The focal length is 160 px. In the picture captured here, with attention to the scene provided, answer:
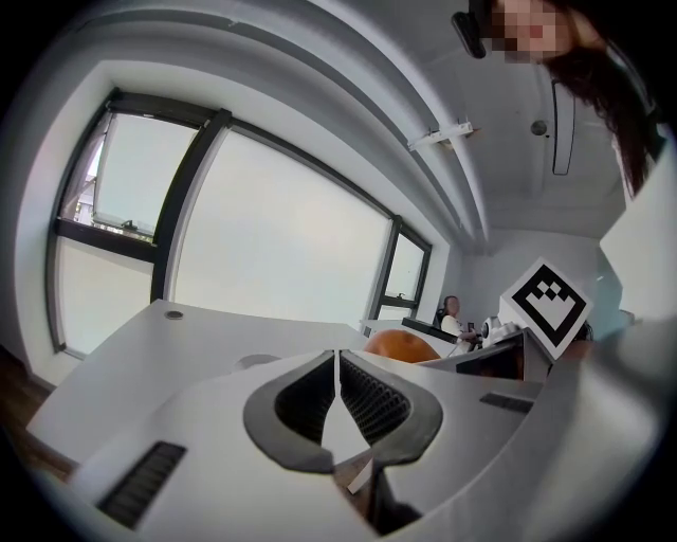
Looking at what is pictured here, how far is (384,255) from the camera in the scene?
1.499 meters

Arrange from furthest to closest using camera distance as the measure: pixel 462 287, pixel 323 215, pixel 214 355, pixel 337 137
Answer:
1. pixel 462 287
2. pixel 323 215
3. pixel 337 137
4. pixel 214 355

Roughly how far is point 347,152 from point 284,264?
0.800 meters

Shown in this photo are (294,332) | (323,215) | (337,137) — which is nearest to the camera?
(294,332)

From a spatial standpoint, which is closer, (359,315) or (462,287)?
(359,315)

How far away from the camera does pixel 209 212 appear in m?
0.711

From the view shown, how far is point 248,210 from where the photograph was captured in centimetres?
83.0

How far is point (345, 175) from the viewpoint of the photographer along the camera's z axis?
1.083 metres

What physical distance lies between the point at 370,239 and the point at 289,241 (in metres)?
0.749

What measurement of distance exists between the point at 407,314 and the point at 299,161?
2056 millimetres

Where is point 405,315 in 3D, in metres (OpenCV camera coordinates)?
(0.879, 0.580, 1.949)

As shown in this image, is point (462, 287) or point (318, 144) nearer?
point (318, 144)

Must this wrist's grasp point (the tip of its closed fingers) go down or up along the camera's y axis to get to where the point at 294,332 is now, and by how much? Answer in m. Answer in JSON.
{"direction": "down", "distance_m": 0.181}

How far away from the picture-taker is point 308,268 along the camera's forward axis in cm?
110.8

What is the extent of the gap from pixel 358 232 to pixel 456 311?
1.509 metres

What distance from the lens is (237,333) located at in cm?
42.7

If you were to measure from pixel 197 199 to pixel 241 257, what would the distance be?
0.418m

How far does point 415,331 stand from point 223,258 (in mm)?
1370

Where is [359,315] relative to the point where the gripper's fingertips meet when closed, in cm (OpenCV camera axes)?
(19.0, 36.7, 135.8)

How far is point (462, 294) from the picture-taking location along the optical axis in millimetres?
2220

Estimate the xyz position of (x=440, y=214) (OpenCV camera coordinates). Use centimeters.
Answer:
(113.4, -63.4, 153.8)

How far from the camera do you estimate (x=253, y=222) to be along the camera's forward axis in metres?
0.861

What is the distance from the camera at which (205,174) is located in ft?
2.117

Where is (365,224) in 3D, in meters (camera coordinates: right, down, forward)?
(0.240, -0.410, 1.361)

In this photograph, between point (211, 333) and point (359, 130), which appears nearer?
point (211, 333)

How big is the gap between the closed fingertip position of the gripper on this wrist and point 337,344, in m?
0.516

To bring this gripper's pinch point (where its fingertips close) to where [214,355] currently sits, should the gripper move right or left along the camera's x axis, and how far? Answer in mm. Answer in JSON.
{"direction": "left", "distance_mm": 297}
